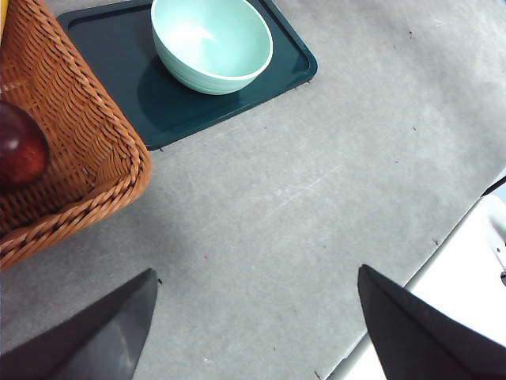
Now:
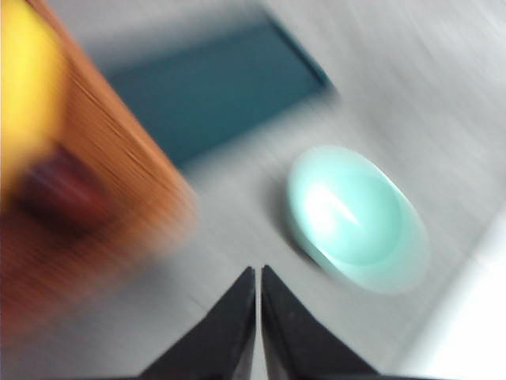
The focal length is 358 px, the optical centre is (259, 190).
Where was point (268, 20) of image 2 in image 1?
out of view
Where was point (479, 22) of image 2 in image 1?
out of view
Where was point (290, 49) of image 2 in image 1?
out of view
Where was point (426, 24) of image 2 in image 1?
out of view
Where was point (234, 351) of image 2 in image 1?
on the gripper
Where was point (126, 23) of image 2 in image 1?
out of view
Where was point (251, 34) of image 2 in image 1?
out of view
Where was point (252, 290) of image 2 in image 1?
on the gripper
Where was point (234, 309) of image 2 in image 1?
on the gripper
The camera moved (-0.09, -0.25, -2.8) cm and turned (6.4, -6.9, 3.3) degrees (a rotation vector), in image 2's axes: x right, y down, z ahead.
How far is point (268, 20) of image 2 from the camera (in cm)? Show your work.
In image 1: out of view, so can't triangulate
Depth by eye ≈ 54.8 cm
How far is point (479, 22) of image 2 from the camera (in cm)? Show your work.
In image 1: out of view, so can't triangulate
Depth by eye ≈ 72.7 cm
